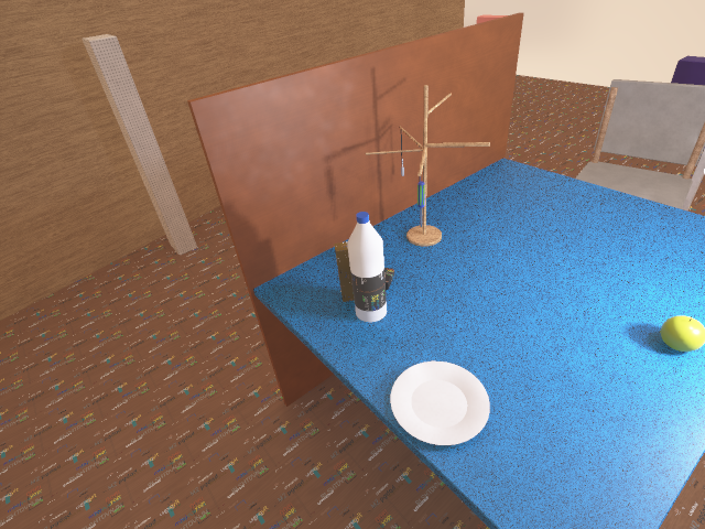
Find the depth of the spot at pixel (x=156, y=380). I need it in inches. 71.9
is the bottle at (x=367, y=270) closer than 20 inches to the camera no
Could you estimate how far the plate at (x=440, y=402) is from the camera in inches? 35.7
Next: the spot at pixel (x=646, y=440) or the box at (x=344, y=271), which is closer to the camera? spot at pixel (x=646, y=440)
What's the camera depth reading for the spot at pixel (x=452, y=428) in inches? 33.7
